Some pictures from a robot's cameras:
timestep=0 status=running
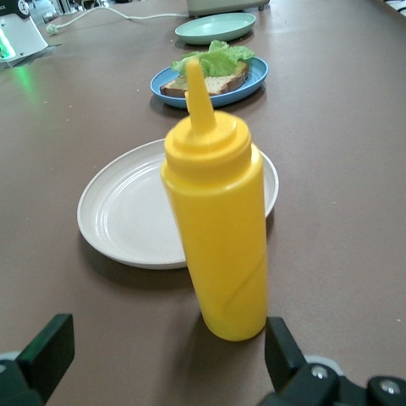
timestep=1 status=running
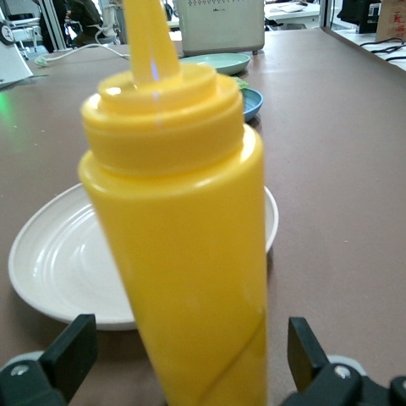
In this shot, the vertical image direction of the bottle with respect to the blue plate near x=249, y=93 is down.
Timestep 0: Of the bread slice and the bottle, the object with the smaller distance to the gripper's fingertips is the bottle.
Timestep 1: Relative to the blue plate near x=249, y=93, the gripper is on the left.
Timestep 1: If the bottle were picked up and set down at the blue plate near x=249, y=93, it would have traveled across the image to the right.
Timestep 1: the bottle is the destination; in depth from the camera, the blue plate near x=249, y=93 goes closer
